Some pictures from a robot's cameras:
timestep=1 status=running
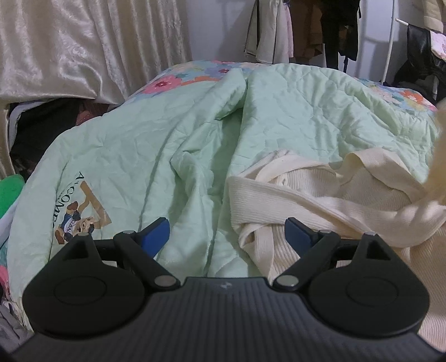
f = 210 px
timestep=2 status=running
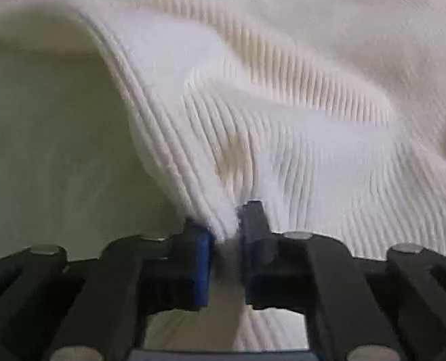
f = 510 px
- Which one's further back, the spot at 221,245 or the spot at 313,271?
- The spot at 221,245
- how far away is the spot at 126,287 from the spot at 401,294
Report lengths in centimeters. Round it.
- Roughly 5 centimeters
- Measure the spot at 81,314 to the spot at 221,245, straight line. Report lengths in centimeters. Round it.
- Roughly 5 centimeters
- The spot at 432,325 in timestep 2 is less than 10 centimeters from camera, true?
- Yes
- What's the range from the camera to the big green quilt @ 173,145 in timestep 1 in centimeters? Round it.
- Roughly 38 centimeters
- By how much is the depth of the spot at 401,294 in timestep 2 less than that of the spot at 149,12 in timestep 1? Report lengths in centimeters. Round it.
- 78 centimeters
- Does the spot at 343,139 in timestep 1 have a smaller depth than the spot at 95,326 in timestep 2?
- No
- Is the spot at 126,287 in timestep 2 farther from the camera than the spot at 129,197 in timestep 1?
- No
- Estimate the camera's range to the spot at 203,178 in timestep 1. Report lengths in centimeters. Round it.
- Roughly 33 centimeters
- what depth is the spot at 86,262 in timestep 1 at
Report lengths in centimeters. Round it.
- Roughly 6 centimeters
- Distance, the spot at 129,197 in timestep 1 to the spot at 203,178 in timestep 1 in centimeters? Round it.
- Roughly 14 centimeters
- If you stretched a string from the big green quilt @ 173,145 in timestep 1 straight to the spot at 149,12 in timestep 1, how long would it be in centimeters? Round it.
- Roughly 110 centimeters
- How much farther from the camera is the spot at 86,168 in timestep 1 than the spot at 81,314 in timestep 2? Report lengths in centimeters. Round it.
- 31 centimeters
